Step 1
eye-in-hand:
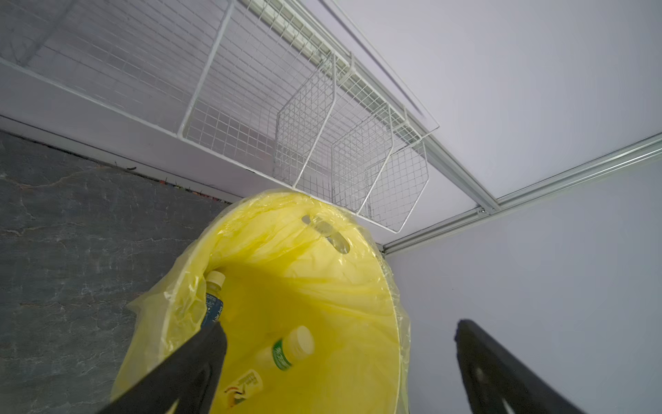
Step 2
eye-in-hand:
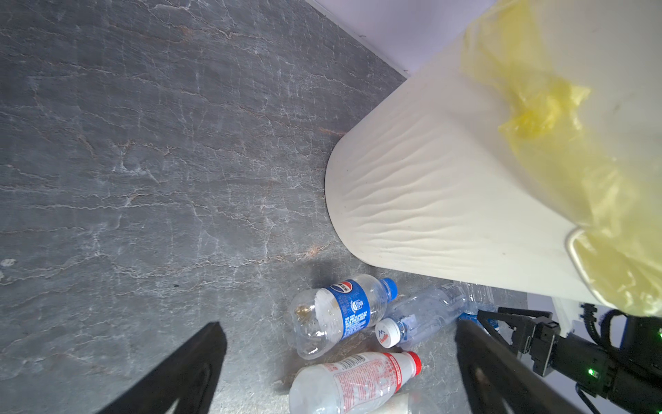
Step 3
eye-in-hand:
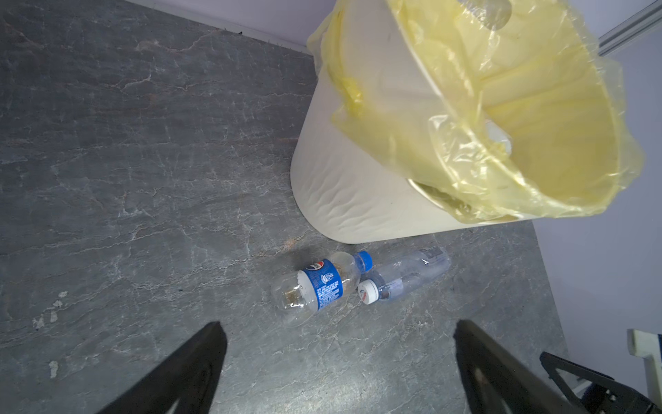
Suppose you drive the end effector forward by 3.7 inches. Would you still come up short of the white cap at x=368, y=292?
yep
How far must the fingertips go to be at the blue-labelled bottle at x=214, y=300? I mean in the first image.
14.1 inches
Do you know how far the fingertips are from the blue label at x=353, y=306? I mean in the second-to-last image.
7.2 inches
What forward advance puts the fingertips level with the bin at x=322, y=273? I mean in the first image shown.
9.2 inches
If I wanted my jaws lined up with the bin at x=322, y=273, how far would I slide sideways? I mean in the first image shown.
left 0.6 inches
